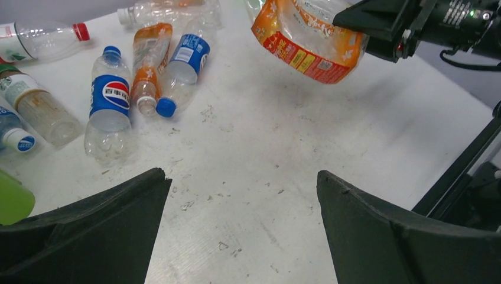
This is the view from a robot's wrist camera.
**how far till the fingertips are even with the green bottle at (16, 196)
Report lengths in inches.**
3 inches

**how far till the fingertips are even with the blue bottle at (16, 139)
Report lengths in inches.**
6 inches

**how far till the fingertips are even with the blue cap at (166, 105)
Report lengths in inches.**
9 inches

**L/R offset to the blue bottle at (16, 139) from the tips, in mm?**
left by 329 millimeters

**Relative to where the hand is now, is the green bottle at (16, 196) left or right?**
left

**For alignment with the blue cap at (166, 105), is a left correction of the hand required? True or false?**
true

